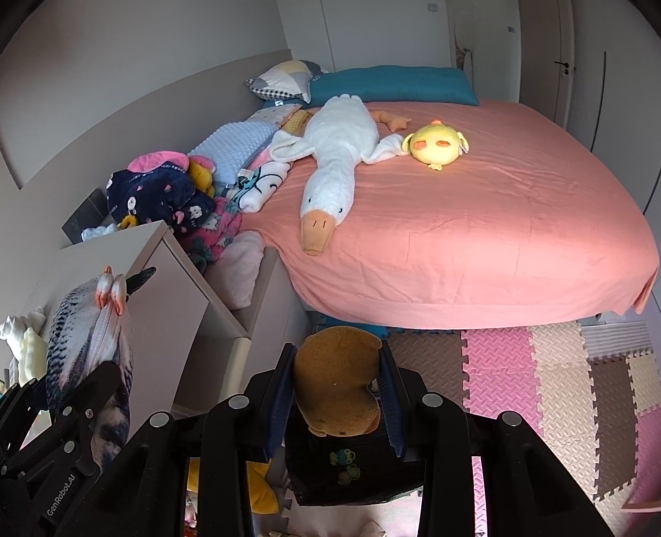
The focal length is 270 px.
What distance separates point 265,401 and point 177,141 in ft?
3.795

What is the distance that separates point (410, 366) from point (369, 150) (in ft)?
2.442

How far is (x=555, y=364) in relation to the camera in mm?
699

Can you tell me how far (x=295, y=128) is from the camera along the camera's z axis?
48.46 inches

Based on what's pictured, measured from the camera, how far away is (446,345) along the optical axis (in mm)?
866

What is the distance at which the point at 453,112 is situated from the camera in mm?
1217

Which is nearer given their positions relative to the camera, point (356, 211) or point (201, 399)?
point (201, 399)

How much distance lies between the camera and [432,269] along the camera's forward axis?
2.260ft

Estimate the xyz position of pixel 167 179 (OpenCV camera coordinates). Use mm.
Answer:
(-377, -210, 524)

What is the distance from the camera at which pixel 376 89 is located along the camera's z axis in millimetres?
1408

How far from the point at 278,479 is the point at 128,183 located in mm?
983

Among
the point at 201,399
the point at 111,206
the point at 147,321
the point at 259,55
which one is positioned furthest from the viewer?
the point at 259,55

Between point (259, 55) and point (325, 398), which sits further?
point (259, 55)

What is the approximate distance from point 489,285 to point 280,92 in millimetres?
1554

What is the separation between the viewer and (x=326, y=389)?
9.8 centimetres

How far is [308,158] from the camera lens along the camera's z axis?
949 millimetres

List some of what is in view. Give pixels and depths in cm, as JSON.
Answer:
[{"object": "black box", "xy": [350, 471], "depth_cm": 62.4}, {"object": "white goose plush", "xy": [332, 163], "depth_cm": 72.4}, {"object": "brown plush toy", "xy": [336, 374], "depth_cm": 9.8}, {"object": "pink bed", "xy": [491, 233], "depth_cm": 61.4}, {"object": "yellow chick", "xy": [436, 145], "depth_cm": 77.0}]

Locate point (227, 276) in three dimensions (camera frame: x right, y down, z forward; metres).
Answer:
(-0.248, 0.017, 0.618)
